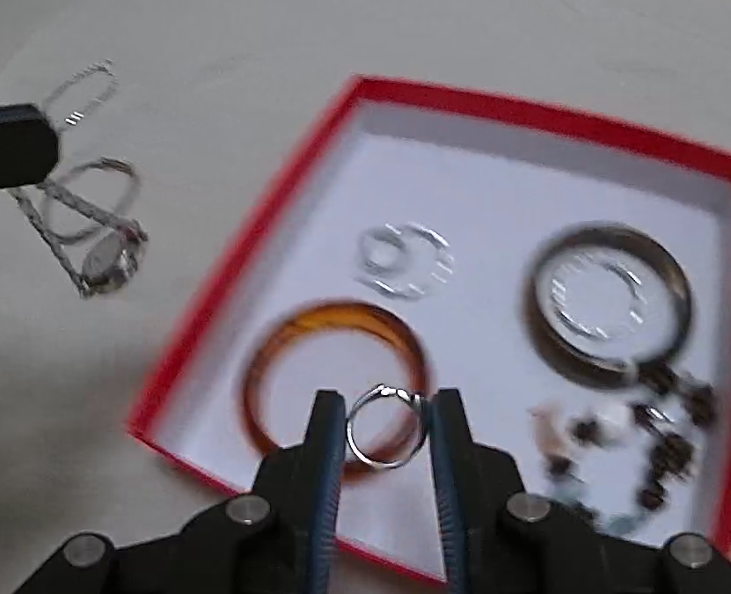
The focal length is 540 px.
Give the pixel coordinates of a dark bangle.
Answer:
(612, 302)

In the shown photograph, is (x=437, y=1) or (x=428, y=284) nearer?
(x=428, y=284)

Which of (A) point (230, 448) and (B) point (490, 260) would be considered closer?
(A) point (230, 448)

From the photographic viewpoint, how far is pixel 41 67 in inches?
17.48

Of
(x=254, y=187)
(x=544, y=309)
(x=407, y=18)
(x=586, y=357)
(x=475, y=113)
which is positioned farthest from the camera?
(x=407, y=18)

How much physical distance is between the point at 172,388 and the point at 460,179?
166mm

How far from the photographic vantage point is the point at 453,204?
253mm

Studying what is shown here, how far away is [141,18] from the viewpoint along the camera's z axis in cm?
45.7

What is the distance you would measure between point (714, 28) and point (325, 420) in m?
0.44

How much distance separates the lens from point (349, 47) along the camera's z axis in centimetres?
35.8

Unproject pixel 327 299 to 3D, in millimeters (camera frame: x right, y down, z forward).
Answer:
(-16, 1, 235)

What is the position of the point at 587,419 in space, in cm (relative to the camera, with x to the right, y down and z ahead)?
(8.1, 4.6, 18.3)

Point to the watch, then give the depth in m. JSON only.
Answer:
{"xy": [106, 258], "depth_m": 0.274}

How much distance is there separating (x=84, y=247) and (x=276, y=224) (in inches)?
5.14

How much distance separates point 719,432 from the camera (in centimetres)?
16.1

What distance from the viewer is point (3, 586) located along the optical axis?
176 mm

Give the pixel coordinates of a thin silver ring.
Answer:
[388,431]

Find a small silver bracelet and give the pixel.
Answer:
[405,258]

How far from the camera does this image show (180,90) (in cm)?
36.0

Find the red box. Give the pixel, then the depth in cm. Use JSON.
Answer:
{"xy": [537, 113], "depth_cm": 23.6}

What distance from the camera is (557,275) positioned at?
0.22m

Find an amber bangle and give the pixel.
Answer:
(339, 319)

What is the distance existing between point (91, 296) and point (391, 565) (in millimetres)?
208
